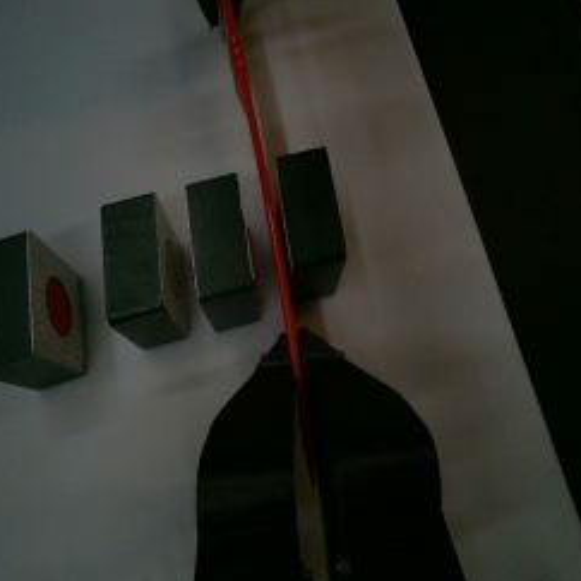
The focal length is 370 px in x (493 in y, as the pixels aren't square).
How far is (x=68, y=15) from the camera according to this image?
0.194m

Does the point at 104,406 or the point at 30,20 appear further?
the point at 30,20

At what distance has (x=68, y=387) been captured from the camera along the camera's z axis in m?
0.151

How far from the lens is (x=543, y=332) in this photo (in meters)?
0.158

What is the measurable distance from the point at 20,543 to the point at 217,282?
0.352ft

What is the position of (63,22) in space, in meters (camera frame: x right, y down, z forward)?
(-0.120, -0.106, 0.193)

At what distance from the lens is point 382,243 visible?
0.164 m

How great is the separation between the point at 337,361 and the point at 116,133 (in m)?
0.139

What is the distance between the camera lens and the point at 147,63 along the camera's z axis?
18.4cm

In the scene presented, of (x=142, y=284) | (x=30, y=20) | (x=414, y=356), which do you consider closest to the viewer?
(x=142, y=284)

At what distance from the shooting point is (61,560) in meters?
0.136

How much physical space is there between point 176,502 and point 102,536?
0.029 meters

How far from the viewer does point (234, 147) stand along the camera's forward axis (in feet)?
0.563

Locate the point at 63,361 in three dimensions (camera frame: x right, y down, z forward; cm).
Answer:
(-8.3, 2.0, 13.5)

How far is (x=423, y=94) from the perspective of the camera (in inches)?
7.23

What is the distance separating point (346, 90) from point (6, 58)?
0.175 m

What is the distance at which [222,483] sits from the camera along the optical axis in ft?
0.232

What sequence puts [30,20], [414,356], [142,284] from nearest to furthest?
[142,284], [414,356], [30,20]

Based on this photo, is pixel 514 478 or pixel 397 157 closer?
pixel 514 478

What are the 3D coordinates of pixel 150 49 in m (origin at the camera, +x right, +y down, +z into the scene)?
(-0.071, -0.092, 0.186)

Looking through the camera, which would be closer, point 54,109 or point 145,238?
point 145,238

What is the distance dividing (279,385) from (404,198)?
104mm
